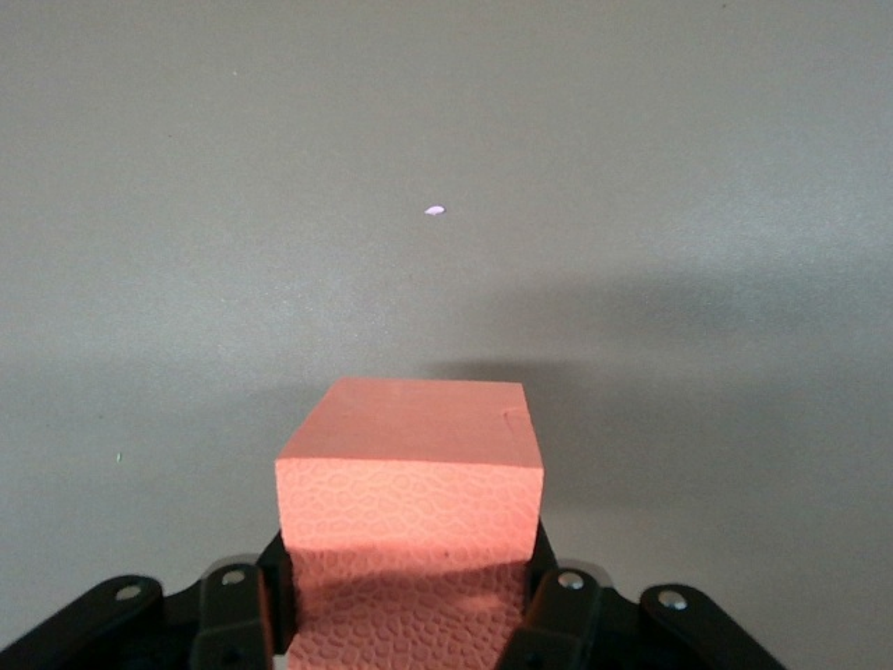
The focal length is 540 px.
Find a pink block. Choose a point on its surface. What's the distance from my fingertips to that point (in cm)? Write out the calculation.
Where the fingertips would meet: at (416, 545), depth ≈ 16.4 cm
Pink block: at (410, 480), depth ≈ 11.9 cm
Ahead = object depth − fingertip depth = 11.9 − 16.4 = -4.5 cm
Right of the fingertips ≈ 0.2 cm
Down from the fingertips ≈ -3.1 cm
Straight-line distance = √(ahead² + right² + down²) = √((-4.5)² + 0.2² + (-3.1)²) = 5.5 cm
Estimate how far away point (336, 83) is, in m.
0.247
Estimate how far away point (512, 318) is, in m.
0.250
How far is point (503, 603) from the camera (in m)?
0.125
